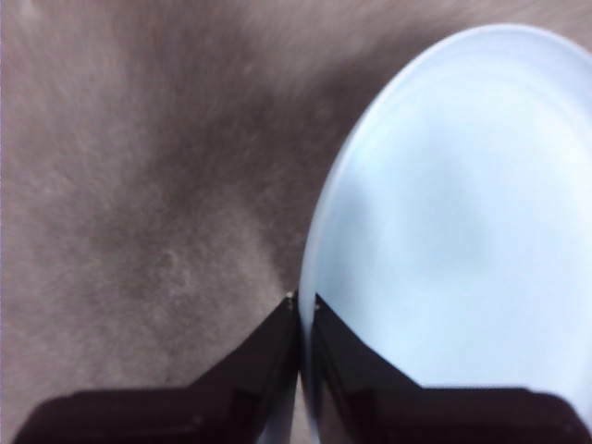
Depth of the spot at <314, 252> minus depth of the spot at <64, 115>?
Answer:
-94 millimeters.
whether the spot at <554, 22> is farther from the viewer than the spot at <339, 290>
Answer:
Yep.
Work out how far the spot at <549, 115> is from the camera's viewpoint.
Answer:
189 millimeters.
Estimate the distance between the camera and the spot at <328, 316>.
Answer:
112 millimeters.
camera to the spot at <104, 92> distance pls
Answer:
216 millimeters.
